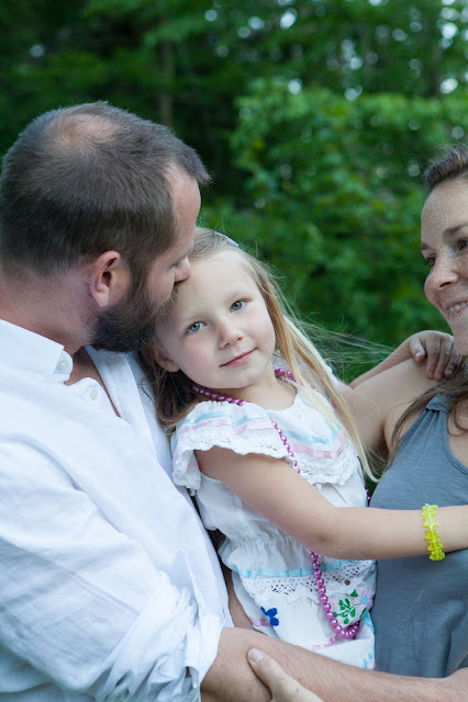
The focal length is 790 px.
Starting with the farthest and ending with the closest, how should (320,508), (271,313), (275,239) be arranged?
(275,239)
(271,313)
(320,508)

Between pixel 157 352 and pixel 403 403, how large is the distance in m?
0.83

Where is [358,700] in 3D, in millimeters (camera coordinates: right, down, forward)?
(306, 860, 1936)

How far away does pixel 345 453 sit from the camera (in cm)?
230

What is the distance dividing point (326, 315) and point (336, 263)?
42 cm

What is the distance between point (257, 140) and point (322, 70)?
2.82 metres

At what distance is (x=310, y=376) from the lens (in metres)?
2.52

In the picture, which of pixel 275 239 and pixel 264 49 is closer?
pixel 275 239

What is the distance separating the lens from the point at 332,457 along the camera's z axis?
7.34ft

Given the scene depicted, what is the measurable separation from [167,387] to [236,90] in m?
8.47

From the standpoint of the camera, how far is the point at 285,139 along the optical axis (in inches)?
267

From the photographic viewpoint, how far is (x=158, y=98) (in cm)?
1016

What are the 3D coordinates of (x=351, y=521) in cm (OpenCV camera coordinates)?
(30, 44, 202)

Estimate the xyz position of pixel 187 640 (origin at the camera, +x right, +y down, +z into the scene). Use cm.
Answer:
(-11, 69, 188)

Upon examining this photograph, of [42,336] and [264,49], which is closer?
[42,336]

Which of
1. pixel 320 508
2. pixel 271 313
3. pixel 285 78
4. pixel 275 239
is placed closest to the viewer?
pixel 320 508

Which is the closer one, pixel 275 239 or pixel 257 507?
pixel 257 507

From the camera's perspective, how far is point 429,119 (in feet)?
23.1

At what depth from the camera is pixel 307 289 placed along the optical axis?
638cm

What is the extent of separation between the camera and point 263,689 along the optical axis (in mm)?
1910

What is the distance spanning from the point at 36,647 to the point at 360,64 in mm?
8742

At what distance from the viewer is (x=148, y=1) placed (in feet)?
29.4

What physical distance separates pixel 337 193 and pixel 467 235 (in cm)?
411
